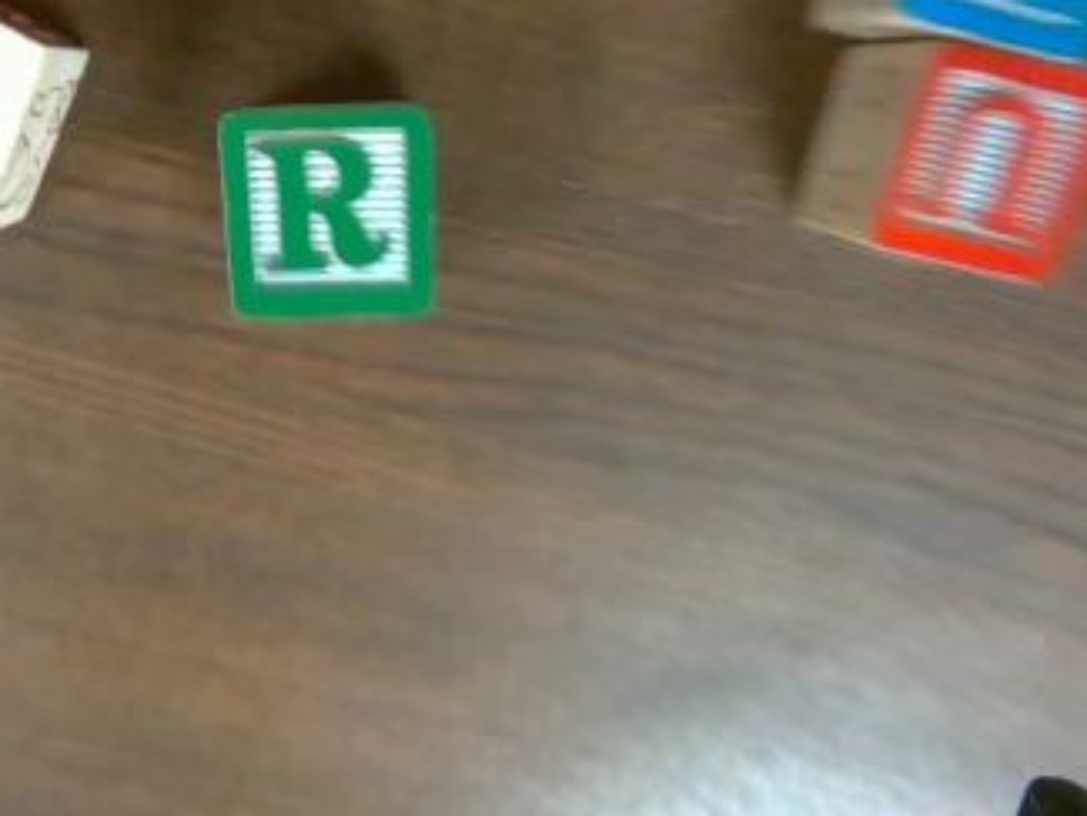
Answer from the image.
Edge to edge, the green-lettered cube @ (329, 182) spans 3.0 cm.
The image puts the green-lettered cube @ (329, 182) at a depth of 15.7 cm.
